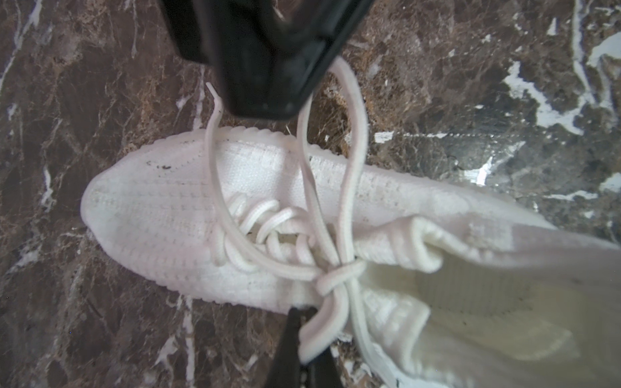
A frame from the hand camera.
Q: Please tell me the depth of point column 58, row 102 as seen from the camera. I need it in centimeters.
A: 16.3 centimeters
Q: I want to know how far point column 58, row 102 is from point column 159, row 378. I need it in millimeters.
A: 201 millimeters
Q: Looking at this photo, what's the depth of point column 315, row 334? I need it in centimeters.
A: 7.3 centimeters
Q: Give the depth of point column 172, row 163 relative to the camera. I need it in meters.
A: 0.120 meters
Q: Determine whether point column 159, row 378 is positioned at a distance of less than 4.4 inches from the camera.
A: No
